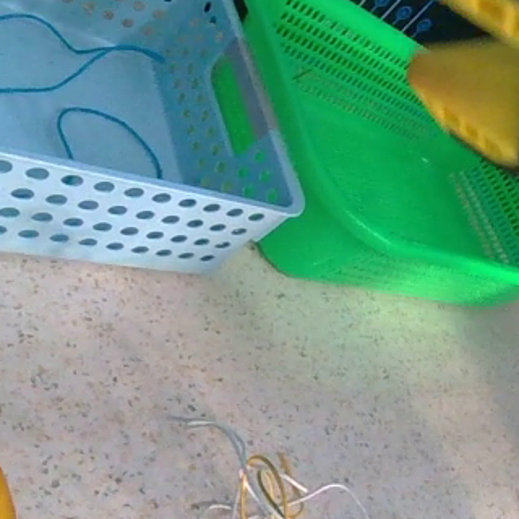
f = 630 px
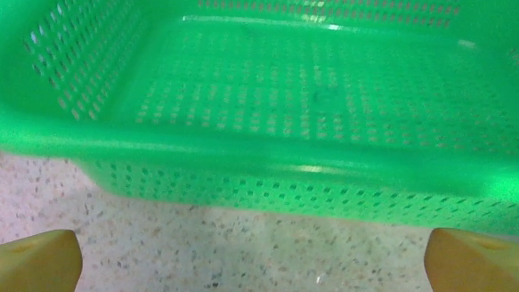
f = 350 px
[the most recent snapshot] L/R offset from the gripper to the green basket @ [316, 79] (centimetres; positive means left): -5.4
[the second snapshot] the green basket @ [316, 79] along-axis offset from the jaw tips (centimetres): 19.9
